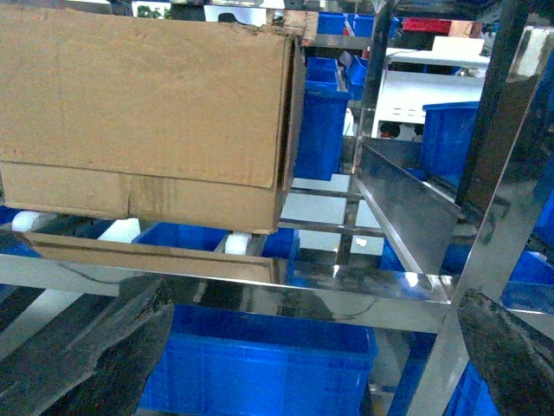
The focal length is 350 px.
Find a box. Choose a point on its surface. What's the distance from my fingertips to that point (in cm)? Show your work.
Where the fingertips would meet: pixel (312, 293), depth ≈ 10.1 cm
Box: pixel (148, 104), depth ≈ 32.9 cm
Ahead = object depth − fingertip depth = 32.9 − 10.1 = 22.8 cm
Right of the fingertips ≈ -13.5 cm
Down from the fingertips ≈ -12.7 cm
Total distance = √(ahead² + right² + down²) = √(22.8² + (-13.5)² + (-12.7)²) = 29.4 cm
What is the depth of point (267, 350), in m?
0.571
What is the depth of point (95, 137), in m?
0.342
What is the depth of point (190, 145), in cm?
33.7
